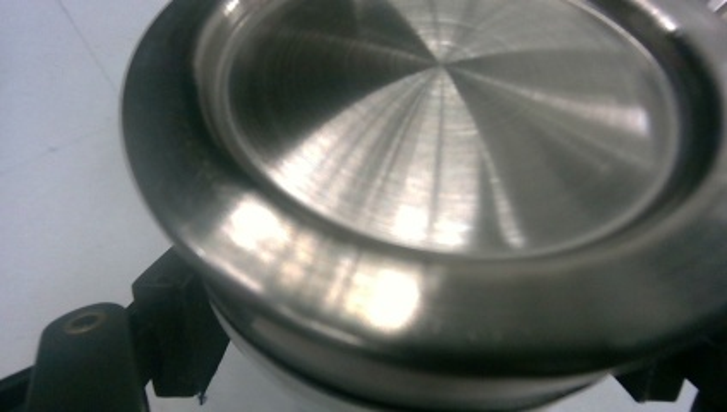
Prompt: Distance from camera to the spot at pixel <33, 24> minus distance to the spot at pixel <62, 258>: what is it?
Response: about 10.7 cm

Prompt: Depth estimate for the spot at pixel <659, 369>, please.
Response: about 7.2 cm

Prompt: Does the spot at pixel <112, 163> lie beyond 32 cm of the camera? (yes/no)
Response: no

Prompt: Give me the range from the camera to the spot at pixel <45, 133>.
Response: about 20.4 cm

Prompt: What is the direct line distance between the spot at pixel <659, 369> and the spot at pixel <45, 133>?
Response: about 27.7 cm

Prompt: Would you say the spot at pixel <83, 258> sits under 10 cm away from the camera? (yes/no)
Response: no

